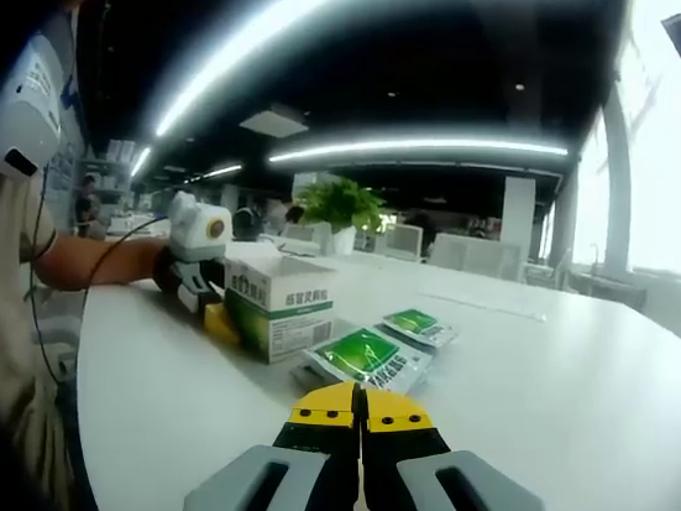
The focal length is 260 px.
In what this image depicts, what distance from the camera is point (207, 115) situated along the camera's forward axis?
3.433 metres

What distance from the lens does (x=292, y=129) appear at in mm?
3849

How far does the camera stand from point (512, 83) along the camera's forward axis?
73.62 inches

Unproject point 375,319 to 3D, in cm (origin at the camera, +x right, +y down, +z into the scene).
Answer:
(4.6, 8.8, 34.7)

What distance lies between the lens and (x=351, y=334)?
0.207 m

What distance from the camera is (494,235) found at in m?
4.031

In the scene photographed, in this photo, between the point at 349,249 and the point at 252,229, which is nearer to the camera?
the point at 252,229

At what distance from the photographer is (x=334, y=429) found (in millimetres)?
71

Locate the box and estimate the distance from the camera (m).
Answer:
(278, 302), 0.197 m

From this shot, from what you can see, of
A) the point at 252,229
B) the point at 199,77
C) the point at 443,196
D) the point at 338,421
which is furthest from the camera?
the point at 443,196

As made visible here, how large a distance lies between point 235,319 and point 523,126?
151.08 inches

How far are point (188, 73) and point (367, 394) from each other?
3801 mm

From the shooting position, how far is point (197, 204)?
0.918 ft

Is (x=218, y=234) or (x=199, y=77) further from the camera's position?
(x=199, y=77)

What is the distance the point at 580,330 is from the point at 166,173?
607.6 centimetres

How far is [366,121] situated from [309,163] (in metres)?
1.876

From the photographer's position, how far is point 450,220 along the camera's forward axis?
14.404 ft

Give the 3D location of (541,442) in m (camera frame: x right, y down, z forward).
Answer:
(0.127, 0.124, 0.098)
